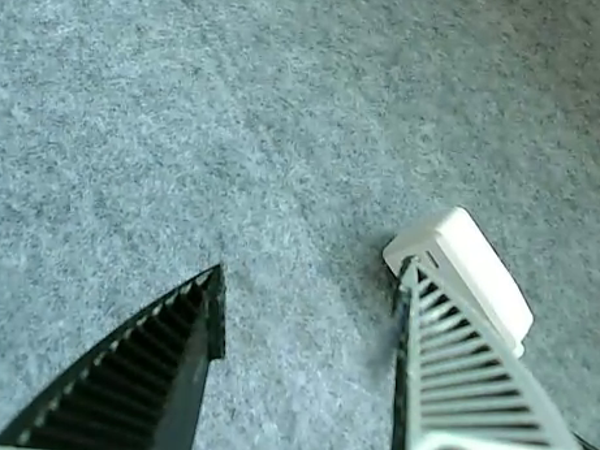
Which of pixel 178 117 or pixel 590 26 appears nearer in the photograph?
pixel 178 117

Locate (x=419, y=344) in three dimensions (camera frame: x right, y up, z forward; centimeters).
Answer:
(2.1, -2.1, 10.5)

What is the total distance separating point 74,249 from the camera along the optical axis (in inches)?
6.83

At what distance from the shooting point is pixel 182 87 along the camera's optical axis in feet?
0.70

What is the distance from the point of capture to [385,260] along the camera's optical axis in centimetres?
22.5

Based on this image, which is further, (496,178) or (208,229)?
(496,178)

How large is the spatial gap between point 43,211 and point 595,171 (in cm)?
26.5

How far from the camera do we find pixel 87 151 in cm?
18.7

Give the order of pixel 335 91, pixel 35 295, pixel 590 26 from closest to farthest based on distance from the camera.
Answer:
pixel 35 295 → pixel 335 91 → pixel 590 26

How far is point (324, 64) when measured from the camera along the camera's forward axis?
0.25m

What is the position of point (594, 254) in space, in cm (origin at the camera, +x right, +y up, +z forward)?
(13.5, -1.3, 28.1)

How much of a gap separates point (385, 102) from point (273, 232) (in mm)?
90

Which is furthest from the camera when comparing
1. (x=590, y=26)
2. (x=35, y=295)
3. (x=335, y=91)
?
(x=590, y=26)

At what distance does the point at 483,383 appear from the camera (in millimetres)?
95

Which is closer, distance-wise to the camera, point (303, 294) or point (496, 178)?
point (303, 294)

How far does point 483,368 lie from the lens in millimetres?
98

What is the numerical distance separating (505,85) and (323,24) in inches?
4.16

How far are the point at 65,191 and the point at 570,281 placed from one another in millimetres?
213

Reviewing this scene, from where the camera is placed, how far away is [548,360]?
0.793ft

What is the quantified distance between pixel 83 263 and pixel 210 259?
0.04 meters

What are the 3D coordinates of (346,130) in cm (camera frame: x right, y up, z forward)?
(1.9, 3.9, 24.3)

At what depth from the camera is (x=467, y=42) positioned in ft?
1.00

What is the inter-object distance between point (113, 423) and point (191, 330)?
2.8cm
